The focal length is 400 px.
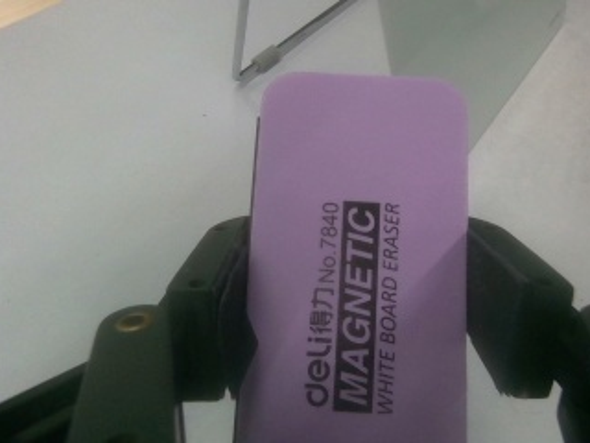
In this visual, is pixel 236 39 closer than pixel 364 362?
No

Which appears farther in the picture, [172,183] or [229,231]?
[172,183]

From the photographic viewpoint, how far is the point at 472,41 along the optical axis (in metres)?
0.185

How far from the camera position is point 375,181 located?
8.3 centimetres

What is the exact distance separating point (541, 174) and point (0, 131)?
0.309 meters

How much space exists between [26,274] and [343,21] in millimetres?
259

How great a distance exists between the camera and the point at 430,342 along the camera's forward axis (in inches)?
3.09

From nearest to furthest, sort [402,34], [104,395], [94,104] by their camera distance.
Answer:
[104,395], [402,34], [94,104]

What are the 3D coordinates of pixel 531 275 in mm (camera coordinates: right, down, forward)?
(41, 9, 67)

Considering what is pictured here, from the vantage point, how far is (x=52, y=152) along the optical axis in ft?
0.759

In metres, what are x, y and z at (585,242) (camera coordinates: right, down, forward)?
(0.144, 0.011, 0.190)

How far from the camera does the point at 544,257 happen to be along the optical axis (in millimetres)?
186

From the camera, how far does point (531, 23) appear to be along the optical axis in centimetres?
23.6

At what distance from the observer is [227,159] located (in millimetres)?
226

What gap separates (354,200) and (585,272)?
16.2 cm

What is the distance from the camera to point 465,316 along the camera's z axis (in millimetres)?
80

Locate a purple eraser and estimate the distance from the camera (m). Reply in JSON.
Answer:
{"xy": [360, 268], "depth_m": 0.080}

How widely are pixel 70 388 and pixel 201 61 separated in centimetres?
24.8
